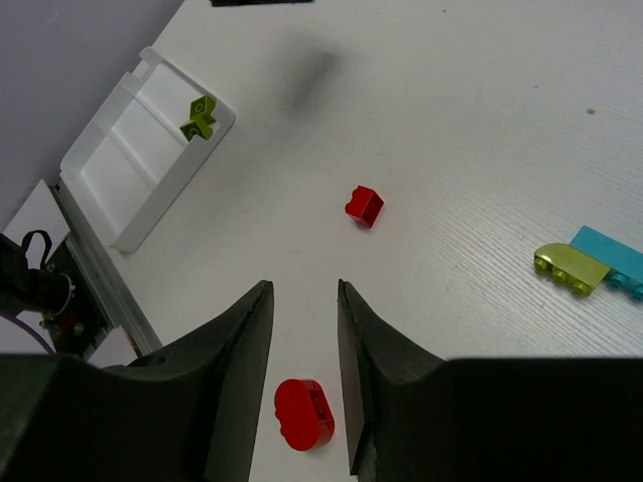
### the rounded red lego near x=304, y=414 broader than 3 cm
Yes

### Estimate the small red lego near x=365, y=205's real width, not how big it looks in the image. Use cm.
About 3.5 cm

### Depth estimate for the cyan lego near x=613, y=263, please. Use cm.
About 28.1 cm

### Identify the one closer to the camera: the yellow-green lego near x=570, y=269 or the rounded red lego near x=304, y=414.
The yellow-green lego

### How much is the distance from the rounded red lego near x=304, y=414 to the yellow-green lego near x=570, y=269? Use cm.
About 25.1 cm

